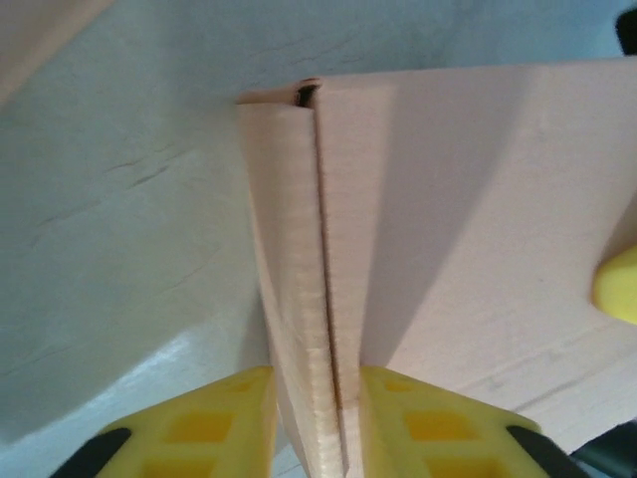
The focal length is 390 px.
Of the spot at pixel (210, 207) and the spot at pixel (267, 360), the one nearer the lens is the spot at pixel (210, 207).
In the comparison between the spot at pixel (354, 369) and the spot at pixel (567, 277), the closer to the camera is the spot at pixel (354, 369).
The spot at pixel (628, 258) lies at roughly 0.12 m from the camera.
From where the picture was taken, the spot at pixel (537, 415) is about 0.13 m away.
